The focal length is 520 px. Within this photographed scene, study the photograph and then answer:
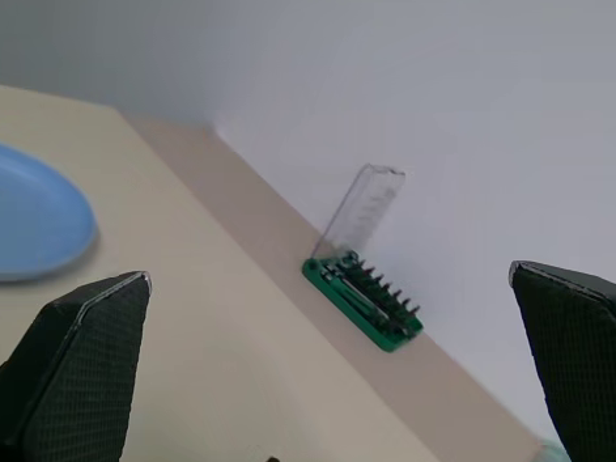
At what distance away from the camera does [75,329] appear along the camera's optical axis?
6.8cm

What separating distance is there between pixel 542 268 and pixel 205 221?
0.542 meters

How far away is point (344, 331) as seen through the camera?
1.907 ft

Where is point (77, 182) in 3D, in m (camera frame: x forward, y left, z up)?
(0.526, 0.239, 0.050)

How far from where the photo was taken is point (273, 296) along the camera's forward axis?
1.836ft

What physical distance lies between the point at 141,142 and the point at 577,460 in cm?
70.0

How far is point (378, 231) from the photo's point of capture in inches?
28.40

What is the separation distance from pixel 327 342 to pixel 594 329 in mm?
477

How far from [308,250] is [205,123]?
0.333 m

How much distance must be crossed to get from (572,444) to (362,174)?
56.0 cm

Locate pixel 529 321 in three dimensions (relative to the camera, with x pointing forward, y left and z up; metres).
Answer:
(0.098, -0.041, -0.017)

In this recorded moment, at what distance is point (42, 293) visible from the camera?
14.79 inches

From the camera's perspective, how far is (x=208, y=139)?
2.788 ft

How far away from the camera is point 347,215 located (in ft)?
2.259

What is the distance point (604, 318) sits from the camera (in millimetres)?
75

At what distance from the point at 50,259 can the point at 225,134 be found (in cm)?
51.4

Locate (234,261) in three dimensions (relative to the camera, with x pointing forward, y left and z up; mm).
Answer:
(576, 82, -34)

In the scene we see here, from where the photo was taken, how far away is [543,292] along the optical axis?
0.302 ft
